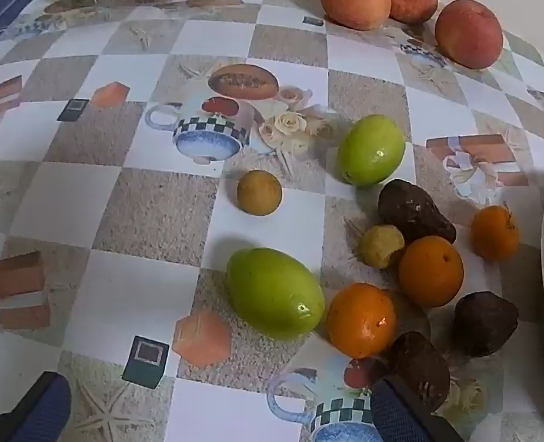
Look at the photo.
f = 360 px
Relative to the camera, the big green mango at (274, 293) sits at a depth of 15.8 cm.
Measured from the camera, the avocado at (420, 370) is 15.2 cm away.
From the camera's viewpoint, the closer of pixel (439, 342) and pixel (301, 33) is pixel (439, 342).
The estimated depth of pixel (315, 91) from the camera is 26.9 cm.
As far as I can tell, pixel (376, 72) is 28.6 cm from the camera.
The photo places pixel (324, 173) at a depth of 23.5 cm.
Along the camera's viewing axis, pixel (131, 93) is 25.5 cm out.
